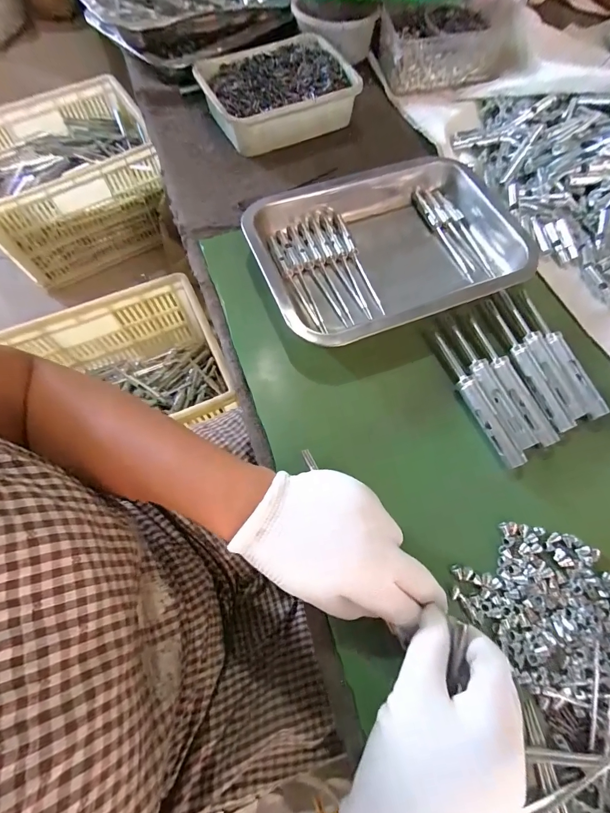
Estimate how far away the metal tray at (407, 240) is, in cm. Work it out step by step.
Opposite edges: (270, 293), (509, 212)
Real size: about 26.1 cm
Size in pixels = sqrt((509 - 270)^2 + (293 - 212)^2) = 252 px
Focal length: about 370 px
Distance = focal length * real size / size in pixels = 370 * 26.1 / 252 = 38.3 cm
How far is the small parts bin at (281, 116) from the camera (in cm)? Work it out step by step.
Opposite edges: (211, 114), (355, 71)
Real size: about 18.5 cm
Size in pixels = sqrt((355 - 211)^2 + (114 - 71)^2) = 150 px
Distance = focal length * real size / size in pixels = 370 * 18.5 / 150 = 45.6 cm
